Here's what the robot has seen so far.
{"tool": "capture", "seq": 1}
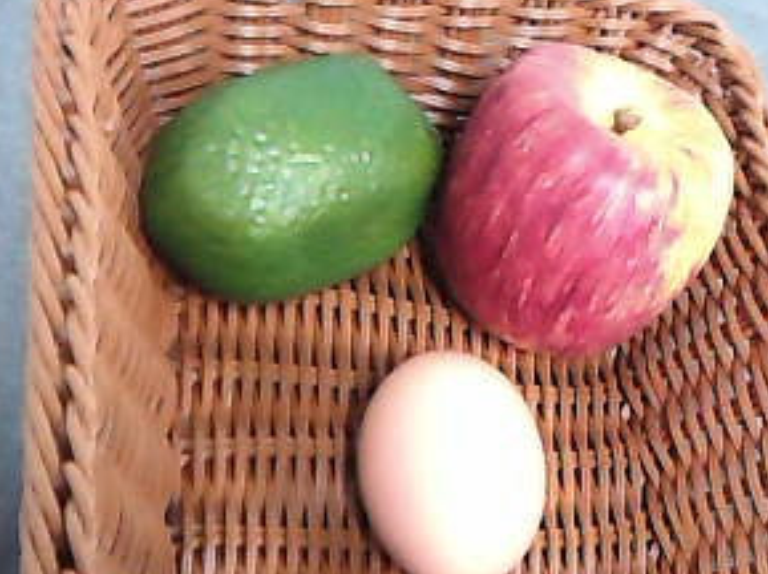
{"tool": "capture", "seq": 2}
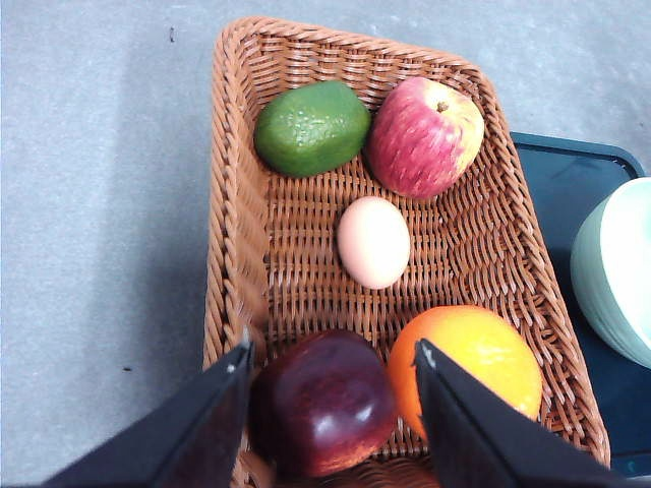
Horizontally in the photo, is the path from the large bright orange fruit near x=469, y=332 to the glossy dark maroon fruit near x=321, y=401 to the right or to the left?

Left.

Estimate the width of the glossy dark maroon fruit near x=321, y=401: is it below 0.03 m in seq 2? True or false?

False.

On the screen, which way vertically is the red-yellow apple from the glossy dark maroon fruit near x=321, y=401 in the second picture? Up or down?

Up.

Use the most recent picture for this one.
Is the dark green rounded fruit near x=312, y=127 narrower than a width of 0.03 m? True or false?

False.

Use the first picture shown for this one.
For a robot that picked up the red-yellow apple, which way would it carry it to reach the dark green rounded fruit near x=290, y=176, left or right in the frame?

Left.

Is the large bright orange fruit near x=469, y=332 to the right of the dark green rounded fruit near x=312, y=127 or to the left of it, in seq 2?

Right.

